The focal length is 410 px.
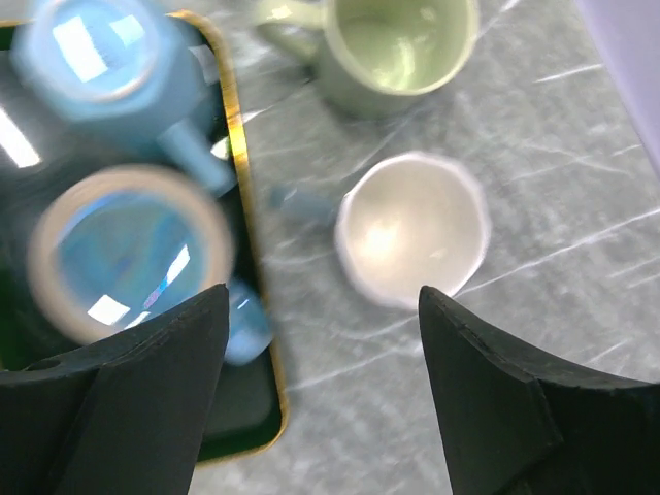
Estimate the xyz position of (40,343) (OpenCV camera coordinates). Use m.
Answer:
(-0.211, 0.070, 0.284)

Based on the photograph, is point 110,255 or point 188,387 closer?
point 188,387

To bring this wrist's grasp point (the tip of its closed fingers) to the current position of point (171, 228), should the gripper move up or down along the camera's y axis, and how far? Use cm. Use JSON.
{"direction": "up", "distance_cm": 2.6}

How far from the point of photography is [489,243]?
0.35m

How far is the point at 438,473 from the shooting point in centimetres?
36.2

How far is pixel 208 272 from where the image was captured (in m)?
0.19

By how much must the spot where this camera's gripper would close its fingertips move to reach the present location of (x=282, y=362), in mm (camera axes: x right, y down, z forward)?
(-39, 75, 174)

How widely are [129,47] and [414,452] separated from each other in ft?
1.18

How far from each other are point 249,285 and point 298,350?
67 millimetres

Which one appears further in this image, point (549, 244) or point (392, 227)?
point (549, 244)

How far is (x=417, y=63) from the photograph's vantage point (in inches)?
12.02

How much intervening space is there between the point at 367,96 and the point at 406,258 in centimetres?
10.0

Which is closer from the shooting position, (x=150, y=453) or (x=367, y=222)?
(x=150, y=453)

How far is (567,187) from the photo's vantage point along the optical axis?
1.168 ft

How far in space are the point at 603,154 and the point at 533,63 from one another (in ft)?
0.34

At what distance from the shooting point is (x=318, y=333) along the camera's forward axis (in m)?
0.33

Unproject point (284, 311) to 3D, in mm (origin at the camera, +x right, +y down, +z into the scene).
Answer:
(-42, 52, 319)

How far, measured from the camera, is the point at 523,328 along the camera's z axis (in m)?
0.36

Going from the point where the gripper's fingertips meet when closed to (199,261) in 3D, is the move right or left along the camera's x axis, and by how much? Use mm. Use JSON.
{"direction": "left", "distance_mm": 59}

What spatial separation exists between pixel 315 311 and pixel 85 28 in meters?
0.23

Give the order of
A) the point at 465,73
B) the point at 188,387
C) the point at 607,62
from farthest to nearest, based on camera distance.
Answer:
the point at 607,62 > the point at 465,73 > the point at 188,387

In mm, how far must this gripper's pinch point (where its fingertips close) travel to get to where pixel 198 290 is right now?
72

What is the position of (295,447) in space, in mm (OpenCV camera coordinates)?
(-35, 167, 333)

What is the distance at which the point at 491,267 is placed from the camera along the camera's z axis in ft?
1.15

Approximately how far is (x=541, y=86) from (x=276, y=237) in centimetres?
25.7

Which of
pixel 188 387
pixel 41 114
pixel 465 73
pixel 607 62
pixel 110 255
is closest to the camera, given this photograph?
pixel 188 387

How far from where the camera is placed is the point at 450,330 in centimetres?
10.4
